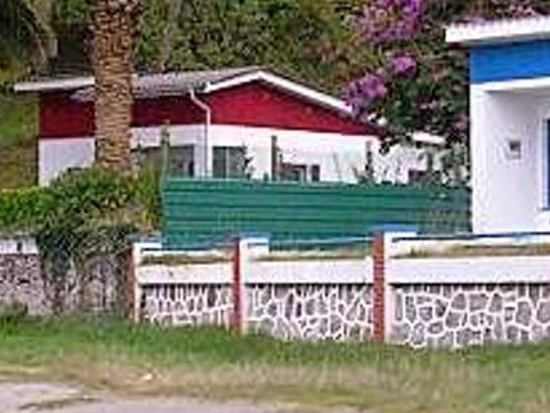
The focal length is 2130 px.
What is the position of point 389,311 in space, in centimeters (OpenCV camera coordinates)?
(136, 124, 2535)

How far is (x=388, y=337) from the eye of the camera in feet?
83.1

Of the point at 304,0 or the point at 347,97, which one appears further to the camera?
the point at 304,0

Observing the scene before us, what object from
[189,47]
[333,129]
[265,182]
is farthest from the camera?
[189,47]

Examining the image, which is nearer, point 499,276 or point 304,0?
point 499,276

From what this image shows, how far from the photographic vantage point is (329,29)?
60255mm

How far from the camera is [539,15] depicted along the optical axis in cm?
3602

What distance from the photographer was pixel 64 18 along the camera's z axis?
199 ft

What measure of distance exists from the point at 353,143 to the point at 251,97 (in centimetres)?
348

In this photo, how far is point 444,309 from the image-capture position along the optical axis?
24792mm

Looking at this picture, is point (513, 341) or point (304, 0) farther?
point (304, 0)

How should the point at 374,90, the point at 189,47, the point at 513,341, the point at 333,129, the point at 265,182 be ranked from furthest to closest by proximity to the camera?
the point at 189,47, the point at 333,129, the point at 374,90, the point at 265,182, the point at 513,341

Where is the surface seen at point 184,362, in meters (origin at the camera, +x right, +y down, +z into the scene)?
(-1.02, 1.77, 24.20)

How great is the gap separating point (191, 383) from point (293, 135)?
22.9 metres

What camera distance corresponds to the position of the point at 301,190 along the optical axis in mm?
32658

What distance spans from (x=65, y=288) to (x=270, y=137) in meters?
13.0

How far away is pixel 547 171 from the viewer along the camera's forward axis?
3287cm

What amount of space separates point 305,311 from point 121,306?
4.25 metres

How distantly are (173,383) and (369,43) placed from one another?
64.9ft

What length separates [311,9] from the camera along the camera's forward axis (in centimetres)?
6001

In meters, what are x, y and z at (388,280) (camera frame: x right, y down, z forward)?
(1.35, 0.88, 25.34)

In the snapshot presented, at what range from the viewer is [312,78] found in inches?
2306

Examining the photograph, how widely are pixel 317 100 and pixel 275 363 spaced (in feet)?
68.3
